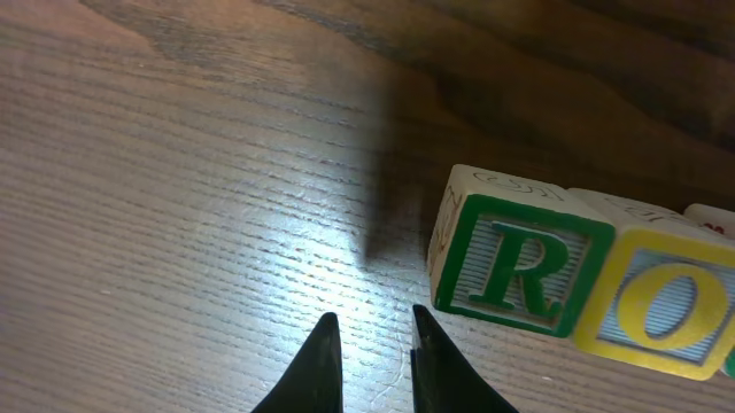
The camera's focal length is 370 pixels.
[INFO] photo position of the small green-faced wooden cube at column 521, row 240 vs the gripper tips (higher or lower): higher
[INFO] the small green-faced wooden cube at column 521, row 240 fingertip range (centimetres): 5
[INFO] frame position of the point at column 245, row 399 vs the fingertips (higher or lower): lower
